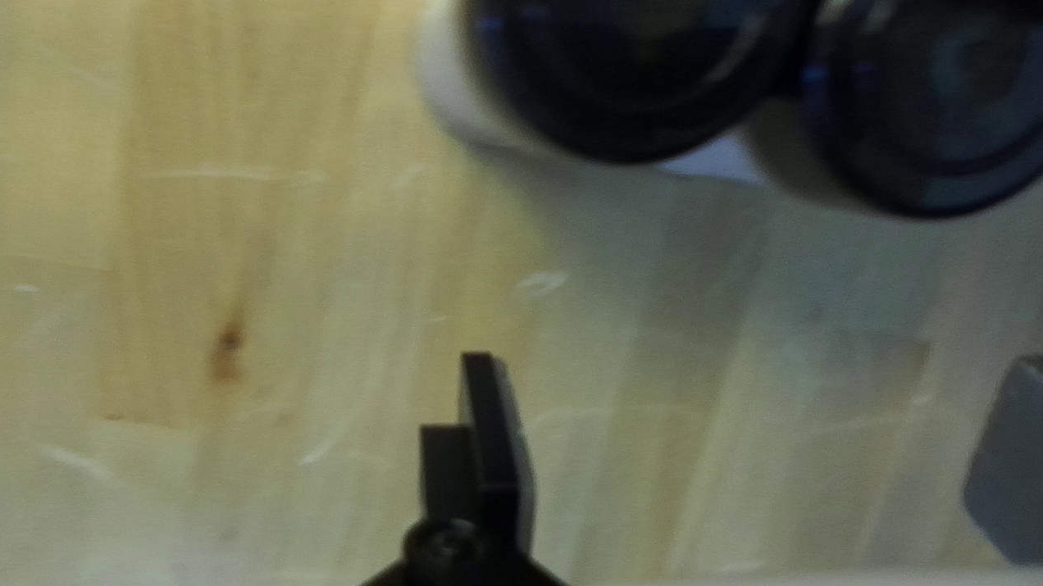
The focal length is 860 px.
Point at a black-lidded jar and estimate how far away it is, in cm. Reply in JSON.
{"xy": [644, 46], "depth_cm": 11.2}
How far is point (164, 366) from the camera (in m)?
0.232
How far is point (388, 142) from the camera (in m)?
0.220
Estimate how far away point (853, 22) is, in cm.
11.4
